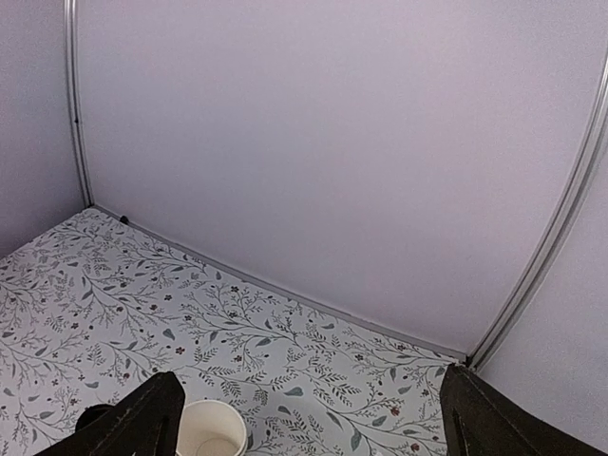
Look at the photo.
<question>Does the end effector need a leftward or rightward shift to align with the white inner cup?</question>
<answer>To reach the white inner cup, the hand has to go left.</answer>
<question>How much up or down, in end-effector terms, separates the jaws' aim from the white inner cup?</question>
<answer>The vertical component of the white inner cup's offset from the gripper axis, in the wrist image, is 11.8 inches down.</answer>
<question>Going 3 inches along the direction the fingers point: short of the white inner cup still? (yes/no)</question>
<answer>Yes</answer>
